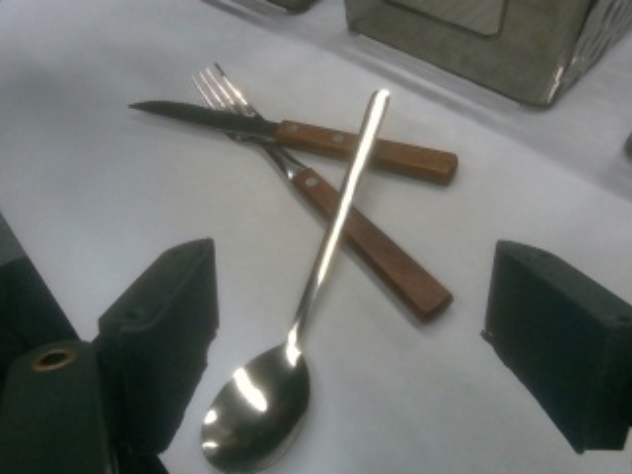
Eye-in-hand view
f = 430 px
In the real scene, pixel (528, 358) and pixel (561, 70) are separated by 7.1 inches, point to point.
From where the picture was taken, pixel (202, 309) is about 3.5 inches away.
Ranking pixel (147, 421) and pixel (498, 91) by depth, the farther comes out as pixel (498, 91).
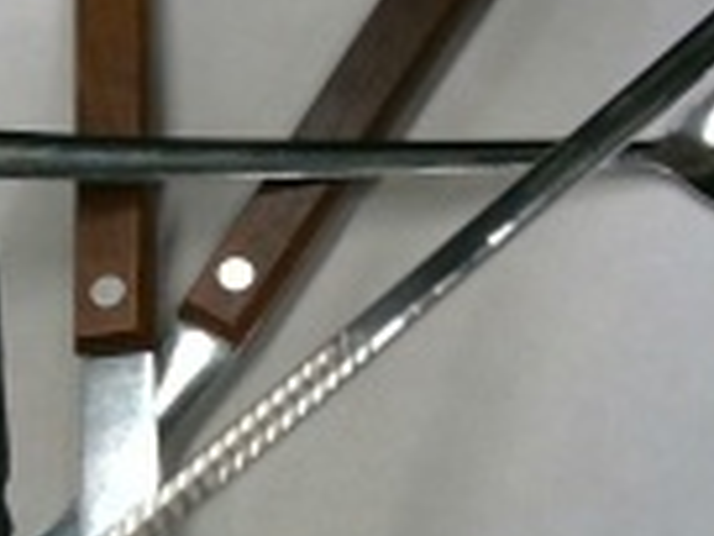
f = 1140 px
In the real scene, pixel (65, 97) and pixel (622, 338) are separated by 4.6 inches, point to point.
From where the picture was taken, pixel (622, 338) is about 7.8 inches away.
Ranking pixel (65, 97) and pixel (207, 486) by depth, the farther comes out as pixel (65, 97).
